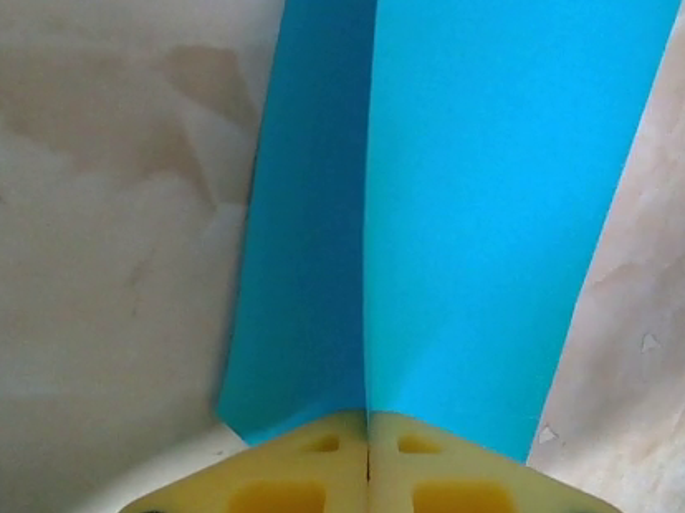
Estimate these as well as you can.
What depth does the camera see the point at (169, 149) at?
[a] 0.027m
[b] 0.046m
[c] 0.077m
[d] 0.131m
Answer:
[c]
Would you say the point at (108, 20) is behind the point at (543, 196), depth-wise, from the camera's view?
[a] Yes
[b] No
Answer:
[b]
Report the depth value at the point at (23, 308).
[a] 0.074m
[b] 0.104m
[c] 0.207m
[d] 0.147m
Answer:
[a]
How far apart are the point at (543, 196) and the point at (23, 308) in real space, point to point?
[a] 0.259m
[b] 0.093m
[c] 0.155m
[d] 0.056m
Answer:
[b]
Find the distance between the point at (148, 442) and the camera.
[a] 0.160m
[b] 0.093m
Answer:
[b]
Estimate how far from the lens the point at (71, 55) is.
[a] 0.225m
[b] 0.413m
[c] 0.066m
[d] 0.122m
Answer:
[c]
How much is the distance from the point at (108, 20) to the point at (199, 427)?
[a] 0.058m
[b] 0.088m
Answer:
[a]
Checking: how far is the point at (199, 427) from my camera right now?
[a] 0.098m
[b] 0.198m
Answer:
[a]
